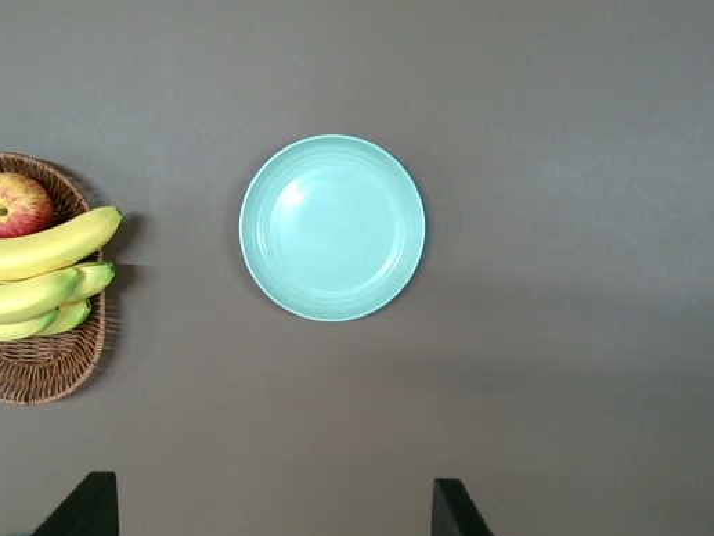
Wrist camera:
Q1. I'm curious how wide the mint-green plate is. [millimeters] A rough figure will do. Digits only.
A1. 200

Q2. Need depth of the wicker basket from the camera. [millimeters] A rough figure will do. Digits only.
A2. 629

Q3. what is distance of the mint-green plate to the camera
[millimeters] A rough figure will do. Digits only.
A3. 592

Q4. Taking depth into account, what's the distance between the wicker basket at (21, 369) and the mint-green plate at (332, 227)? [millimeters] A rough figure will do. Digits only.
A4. 401

